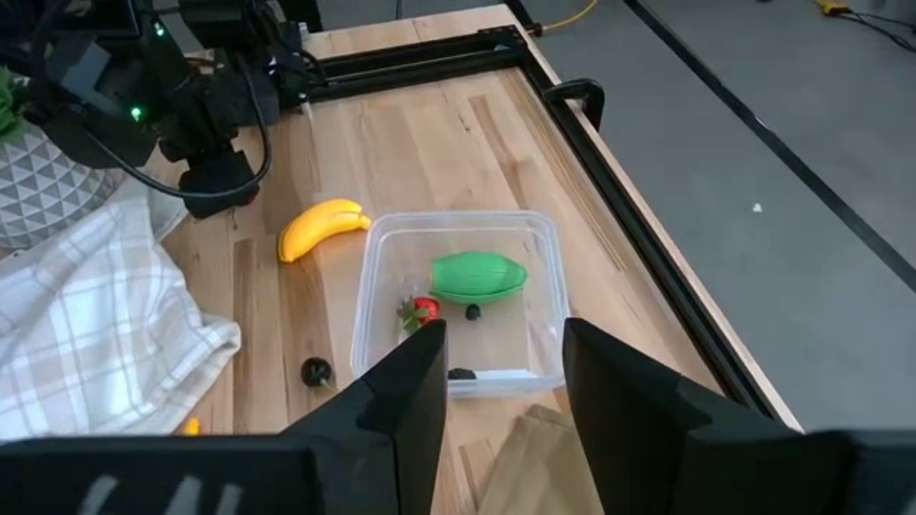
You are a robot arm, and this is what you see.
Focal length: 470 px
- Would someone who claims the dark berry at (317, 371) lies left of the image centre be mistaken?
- no
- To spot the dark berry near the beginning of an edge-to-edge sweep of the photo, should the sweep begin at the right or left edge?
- left
